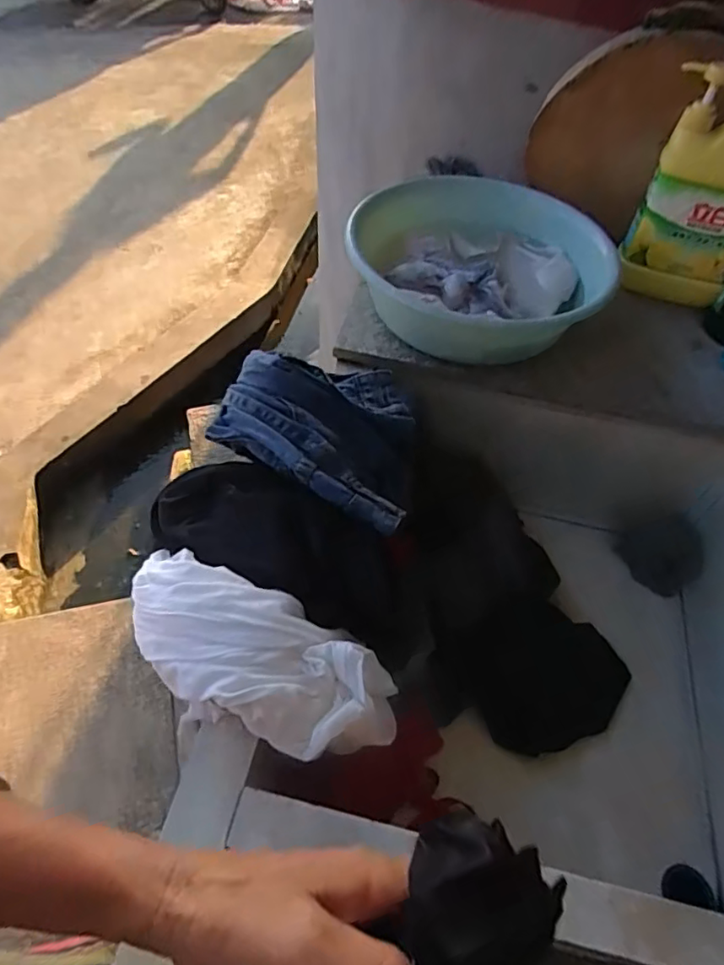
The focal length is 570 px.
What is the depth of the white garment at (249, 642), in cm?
42.1
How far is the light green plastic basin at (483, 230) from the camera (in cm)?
65.6
